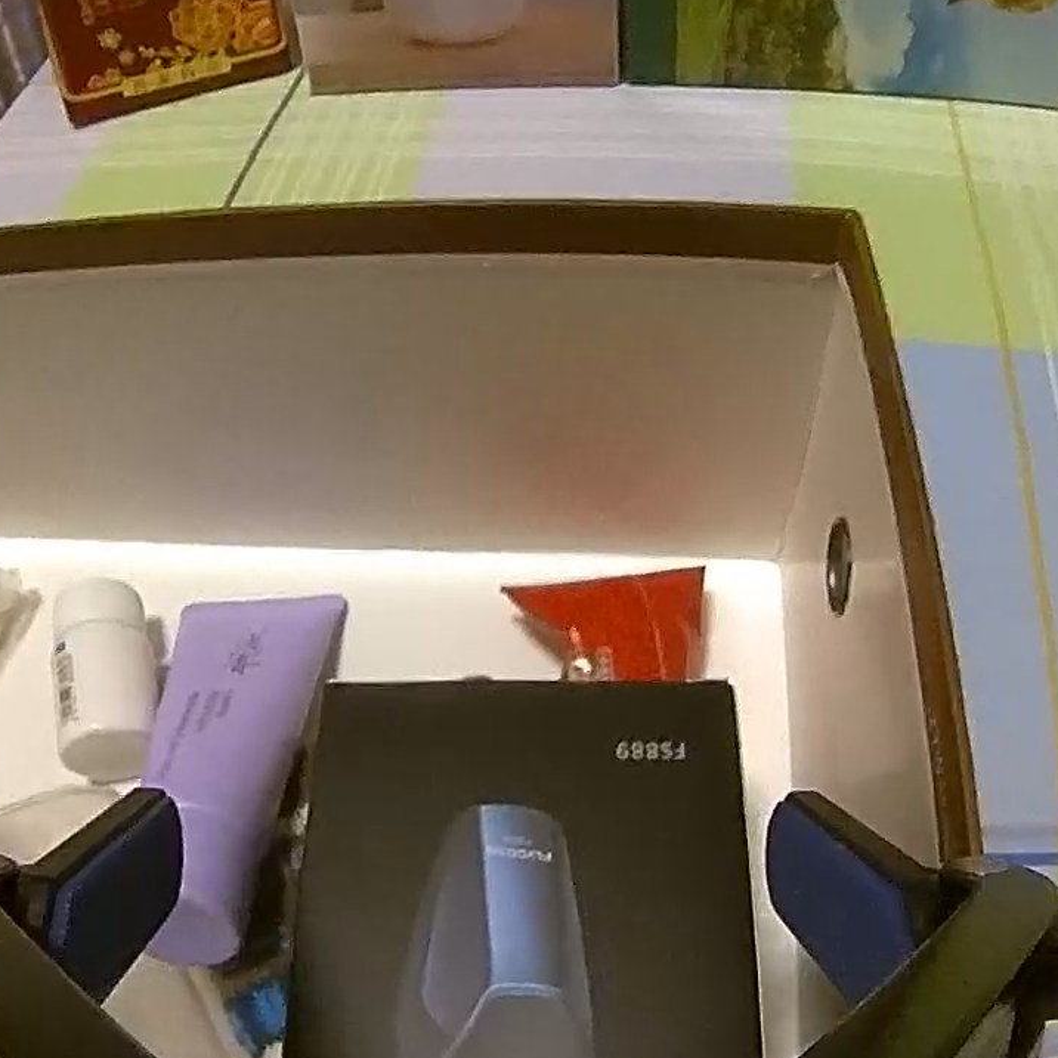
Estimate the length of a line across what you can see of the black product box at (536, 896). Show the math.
Real size ≈ 7.8 cm
Opposite edges: (301, 879), (751, 913)
Size in the image = √((751 − 301)² + (913 − 879)²) = 451 px
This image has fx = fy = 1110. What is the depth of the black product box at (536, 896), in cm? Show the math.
Depth = focal length × real size / size in the image = 1110 × 7.8 / 451 = 19.2 cm
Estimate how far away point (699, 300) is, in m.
0.220
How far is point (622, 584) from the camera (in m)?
0.276
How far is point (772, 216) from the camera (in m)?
0.204
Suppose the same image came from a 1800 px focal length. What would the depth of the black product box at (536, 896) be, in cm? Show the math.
Depth = focal length × real size / size in the image = 1800 × 7.8 / 451 = 31.1 cm
